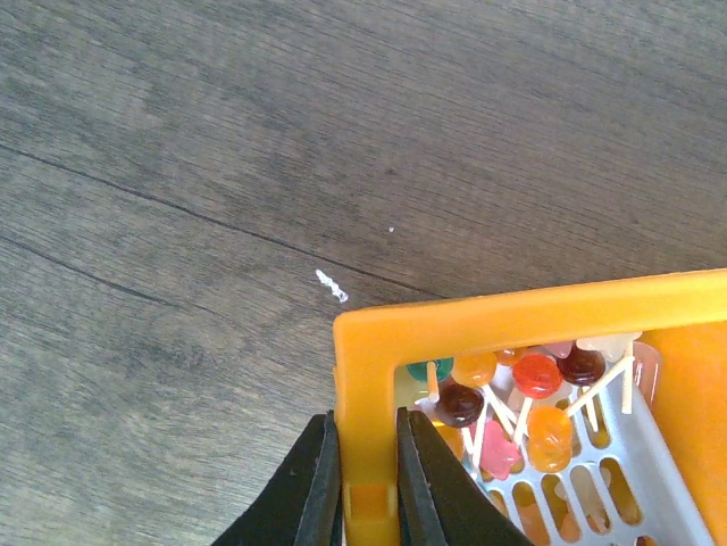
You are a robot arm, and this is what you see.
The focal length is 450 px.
What's the sideways correction so the jaws line up with the orange bin seen at x=677, y=309? No need to be exact. Use a full sentence. The arm's lateral step to align the jaws with the orange bin seen at x=677, y=309 is 0.06 meters to the right.
Estimate the vertical offset, in the gripper's own frame, from the end-effector axis to the orange bin seen at x=677, y=309. No need to be exact. Use a full sentence. In tool coordinates, the vertical delta from the gripper's pointing axis to the orange bin seen at x=677, y=309 is 0.03 meters up.
